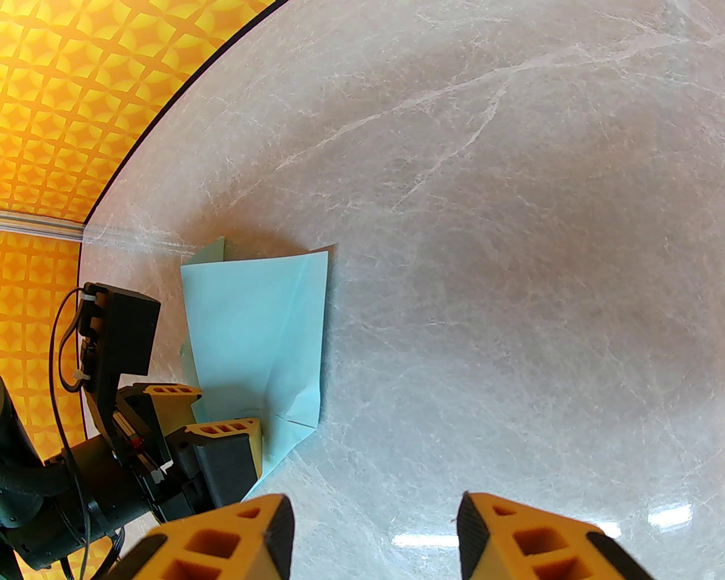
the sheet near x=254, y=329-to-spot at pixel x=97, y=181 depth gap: 294 millimeters
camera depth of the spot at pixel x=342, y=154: 224 millimeters
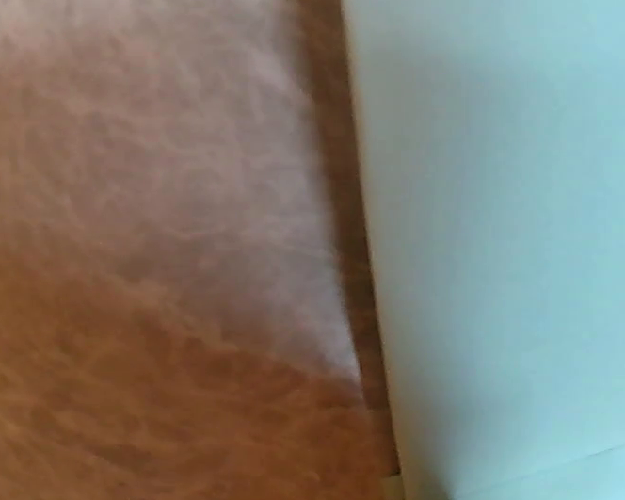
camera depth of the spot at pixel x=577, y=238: 79 millimeters
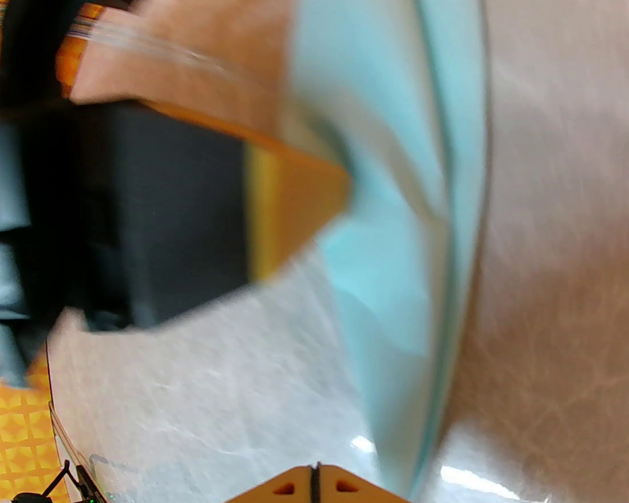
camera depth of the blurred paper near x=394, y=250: 118 millimeters
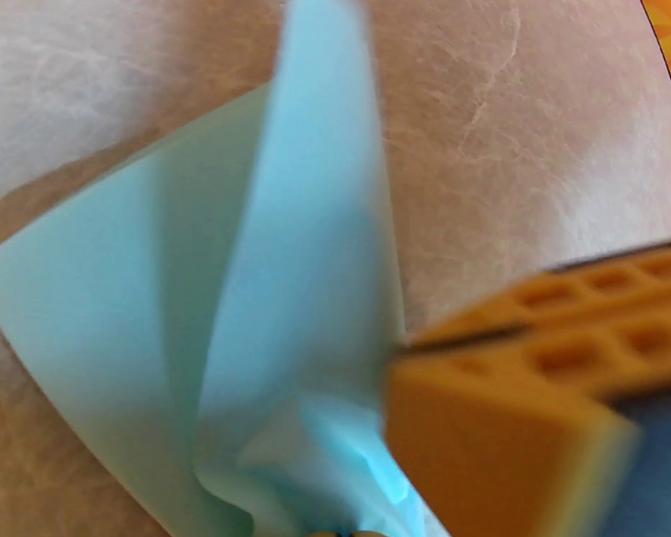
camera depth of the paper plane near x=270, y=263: 84 millimeters
